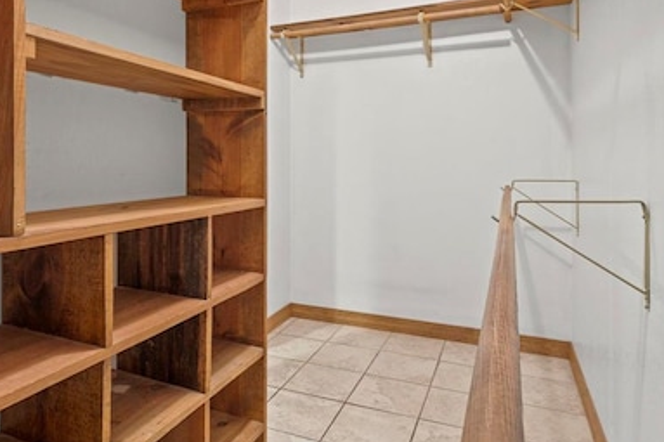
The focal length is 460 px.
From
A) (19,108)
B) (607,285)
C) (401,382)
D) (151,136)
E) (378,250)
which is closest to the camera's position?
(19,108)

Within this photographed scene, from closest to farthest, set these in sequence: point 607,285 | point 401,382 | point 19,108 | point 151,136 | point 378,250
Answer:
point 19,108 → point 151,136 → point 607,285 → point 401,382 → point 378,250

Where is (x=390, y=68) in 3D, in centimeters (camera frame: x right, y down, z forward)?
(34, -91, 272)

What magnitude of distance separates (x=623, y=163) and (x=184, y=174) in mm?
1388

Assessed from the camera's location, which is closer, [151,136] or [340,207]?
[151,136]

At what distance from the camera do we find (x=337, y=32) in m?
2.65

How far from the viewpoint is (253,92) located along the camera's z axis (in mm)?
1298

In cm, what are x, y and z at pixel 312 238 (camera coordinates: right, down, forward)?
(-14, 10, 303)

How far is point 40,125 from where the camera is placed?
41.6 inches

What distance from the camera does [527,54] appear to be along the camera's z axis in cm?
250

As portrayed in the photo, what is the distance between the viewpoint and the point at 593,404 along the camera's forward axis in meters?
2.01

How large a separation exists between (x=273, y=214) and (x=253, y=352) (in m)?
1.47

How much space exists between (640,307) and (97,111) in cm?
154

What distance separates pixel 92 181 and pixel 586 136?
6.58 ft

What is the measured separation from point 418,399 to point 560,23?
1895mm

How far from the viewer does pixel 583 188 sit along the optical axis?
225 cm

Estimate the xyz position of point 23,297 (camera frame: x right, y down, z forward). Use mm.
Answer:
(-659, 161, 942)

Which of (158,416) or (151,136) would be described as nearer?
(158,416)

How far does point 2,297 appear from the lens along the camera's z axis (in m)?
0.97

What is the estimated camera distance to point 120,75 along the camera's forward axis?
1.00 meters

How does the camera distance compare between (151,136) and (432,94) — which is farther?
(432,94)

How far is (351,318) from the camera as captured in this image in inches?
119

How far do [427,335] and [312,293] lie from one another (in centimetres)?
73
